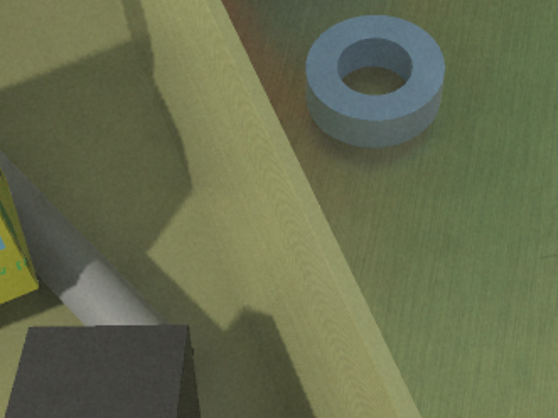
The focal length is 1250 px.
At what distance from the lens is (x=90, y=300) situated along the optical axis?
47.4 cm

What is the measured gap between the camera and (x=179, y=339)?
0.388 meters

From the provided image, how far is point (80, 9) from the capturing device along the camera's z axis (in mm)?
590

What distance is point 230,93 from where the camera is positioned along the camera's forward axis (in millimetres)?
373

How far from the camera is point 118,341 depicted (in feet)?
1.277

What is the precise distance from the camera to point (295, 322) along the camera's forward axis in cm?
38.7

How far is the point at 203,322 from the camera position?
0.494m
